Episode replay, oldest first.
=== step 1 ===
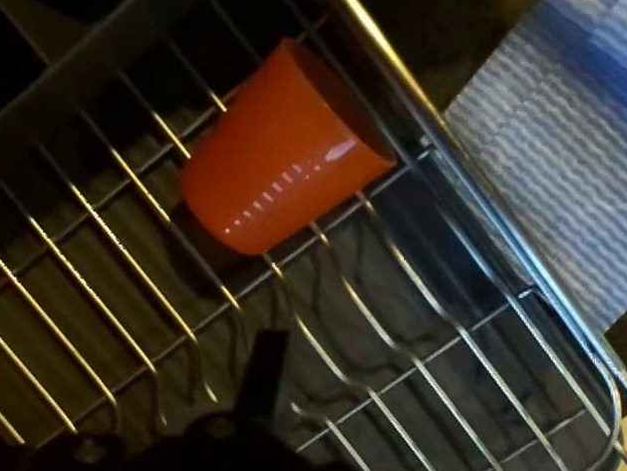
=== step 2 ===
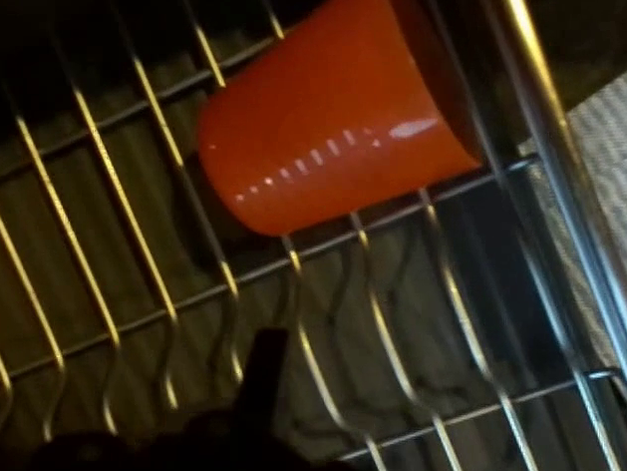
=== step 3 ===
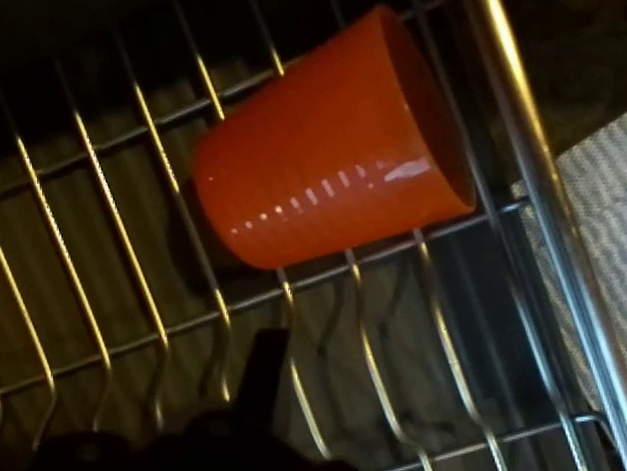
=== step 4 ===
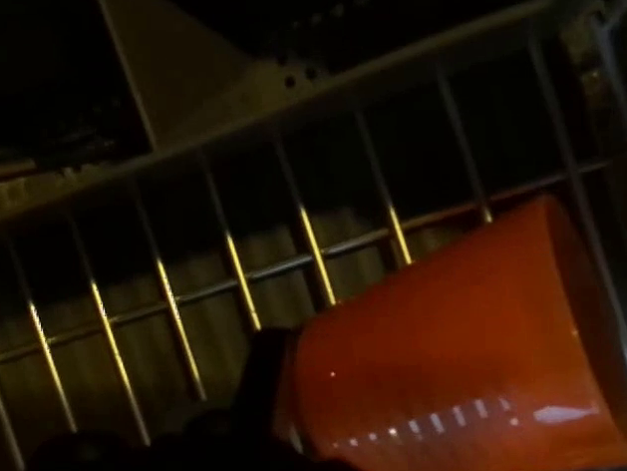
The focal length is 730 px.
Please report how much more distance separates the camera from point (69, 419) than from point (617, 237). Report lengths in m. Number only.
0.059
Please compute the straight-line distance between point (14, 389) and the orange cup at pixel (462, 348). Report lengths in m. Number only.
0.205
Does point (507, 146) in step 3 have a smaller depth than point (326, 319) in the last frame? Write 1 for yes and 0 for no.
0
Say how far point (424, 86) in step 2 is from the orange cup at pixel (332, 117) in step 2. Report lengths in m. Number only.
0.031
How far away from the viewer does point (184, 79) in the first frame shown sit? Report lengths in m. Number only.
0.391
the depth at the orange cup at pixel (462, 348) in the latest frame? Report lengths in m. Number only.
0.181
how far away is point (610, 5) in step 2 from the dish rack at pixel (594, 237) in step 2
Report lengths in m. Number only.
0.144
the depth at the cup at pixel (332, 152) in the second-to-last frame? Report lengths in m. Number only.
0.236
